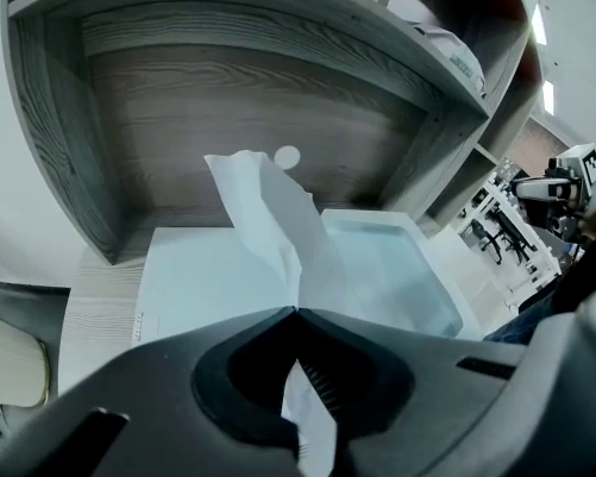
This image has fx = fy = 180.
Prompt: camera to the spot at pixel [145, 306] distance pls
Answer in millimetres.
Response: The range from the camera to the spot at pixel [145, 306] is 189 millimetres.

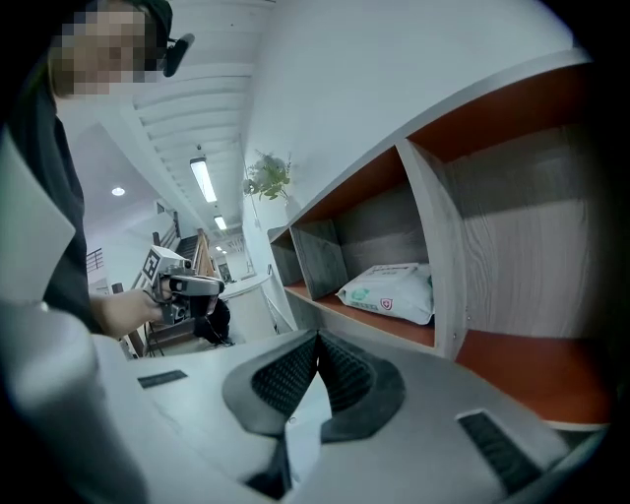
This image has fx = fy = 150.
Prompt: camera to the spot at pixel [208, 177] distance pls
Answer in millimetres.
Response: The range from the camera to the spot at pixel [208, 177] is 1650 millimetres.

